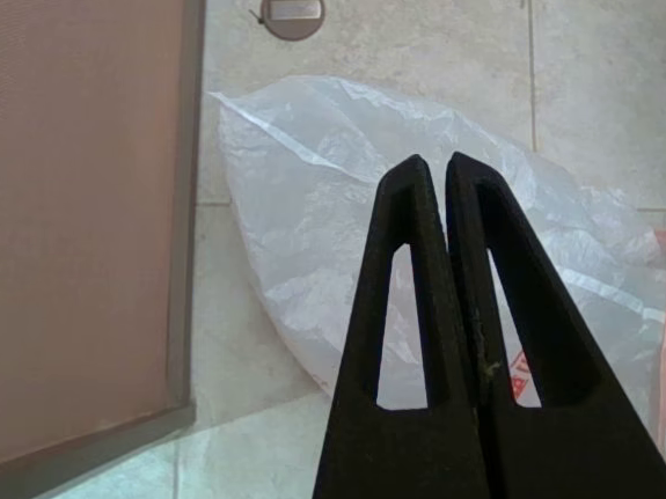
> From this vantage point, how far off is the surface at (421, 10)? [mm]
Approximately 699 mm.
> Of the surface at (12, 156) and the surface at (300, 185), is the latter farther from the camera? (Y/N)
Y.
> Distance of the surface at (285, 153) relative to the surface at (638, 359)? [mm]
Approximately 301 mm.
> Camera-to-surface at (638, 359) range? [mm]
Approximately 554 mm.
> Camera distance of the surface at (42, 410)? [mm]
Approximately 402 mm.
> Straight-line distance, the surface at (12, 156) to the surface at (421, 10)? [mm]
Approximately 448 mm.
> Guess how far the surface at (280, 147) is from the lens. [mm]
Approximately 509 mm.
> Give me the range from the camera to the surface at (285, 153). [mm]
Approximately 513 mm.
